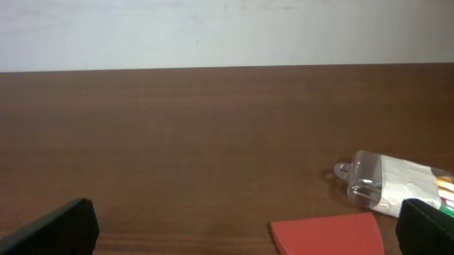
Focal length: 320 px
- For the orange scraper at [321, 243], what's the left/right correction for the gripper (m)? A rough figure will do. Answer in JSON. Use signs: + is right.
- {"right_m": 0.07}
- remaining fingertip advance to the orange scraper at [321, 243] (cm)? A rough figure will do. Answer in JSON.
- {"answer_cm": 12}
